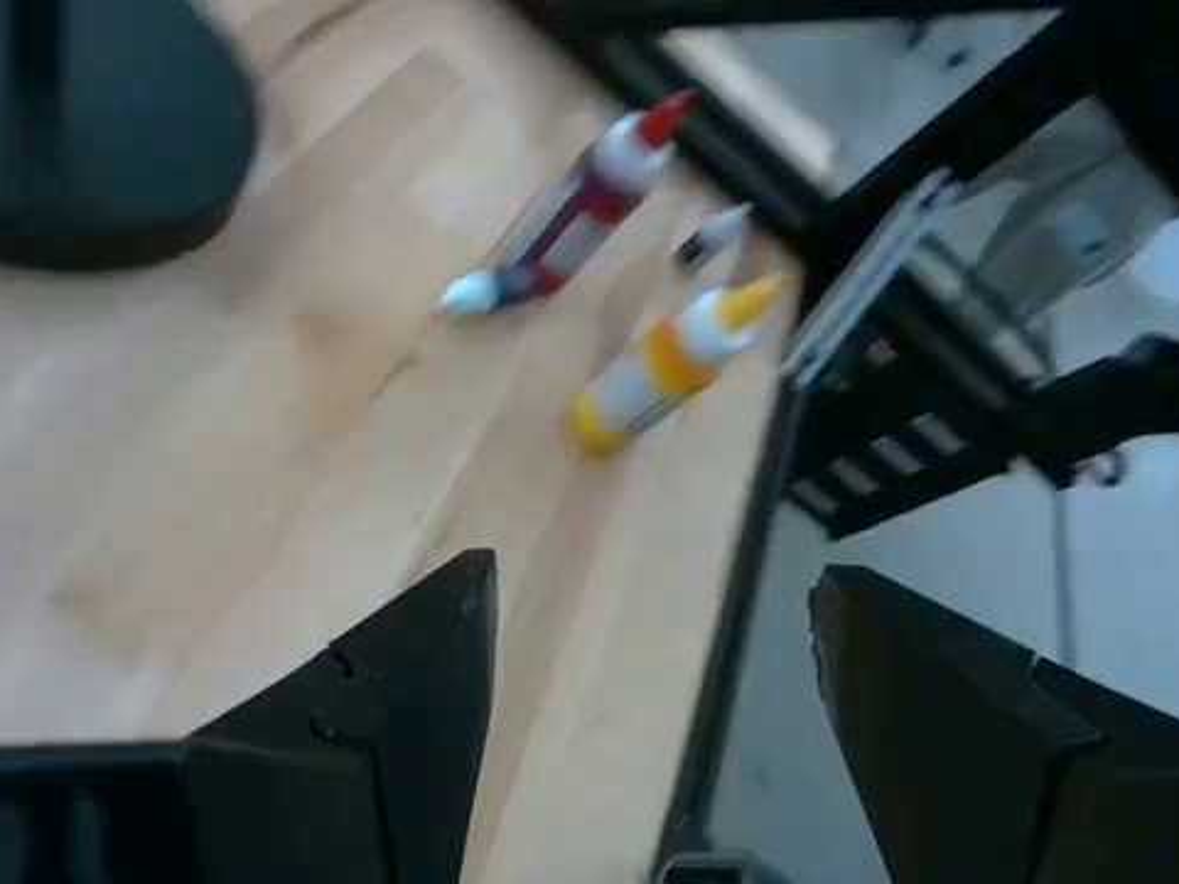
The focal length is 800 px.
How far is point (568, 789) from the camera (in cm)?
30.0
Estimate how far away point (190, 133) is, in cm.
29.7
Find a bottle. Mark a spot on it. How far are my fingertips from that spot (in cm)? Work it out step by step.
Where the fingertips would meet: pixel (665, 589), depth ≈ 11.0 cm
Bottle: pixel (659, 376), depth ≈ 33.4 cm
Ahead = object depth − fingertip depth = 33.4 − 11.0 = 22.4 cm
Right of the fingertips ≈ 1.8 cm
Down from the fingertips ≈ -5.0 cm
Straight-line distance = √(ahead² + right² + down²) = √(22.4² + 1.8² + (-5.0)²) = 23.0 cm
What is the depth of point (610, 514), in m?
0.367
